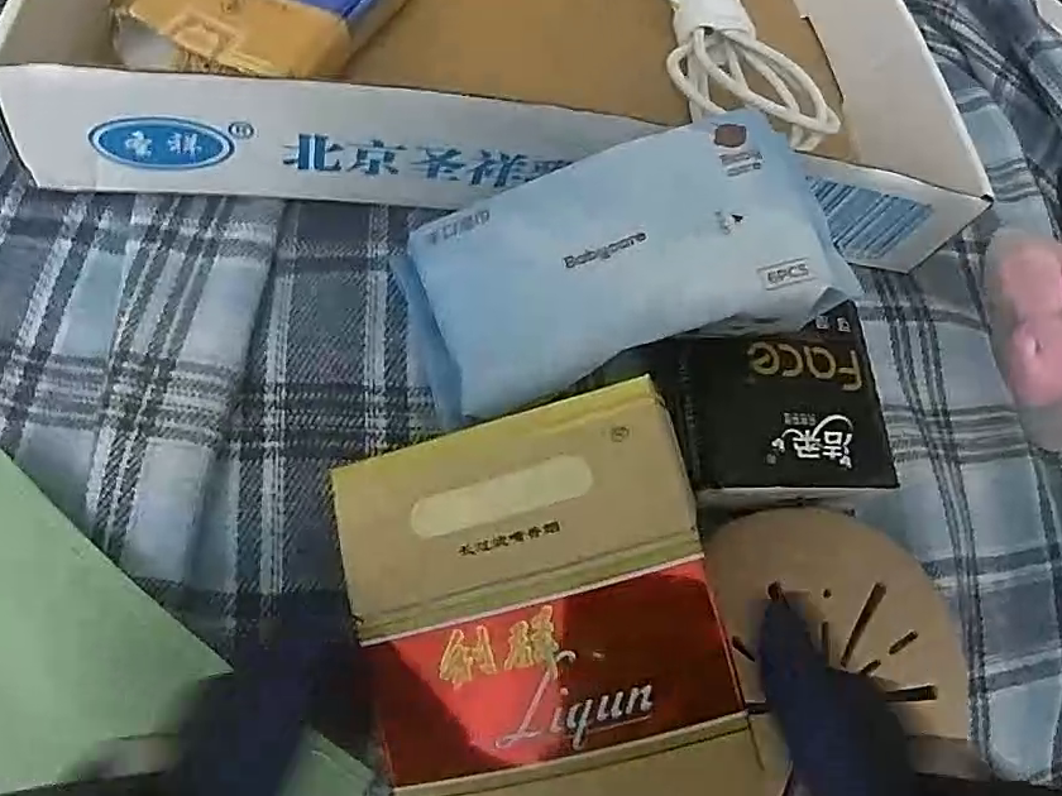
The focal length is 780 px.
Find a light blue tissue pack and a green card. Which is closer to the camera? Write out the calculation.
Light blue tissue pack: at (665, 234), depth ≈ 13.3 cm
Green card: at (5, 651), depth ≈ 10.3 cm
Depths: 10.3 < 13.3
Answer: green card
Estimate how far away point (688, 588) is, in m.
0.108
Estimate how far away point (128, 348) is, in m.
0.137
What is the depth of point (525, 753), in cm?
10.2
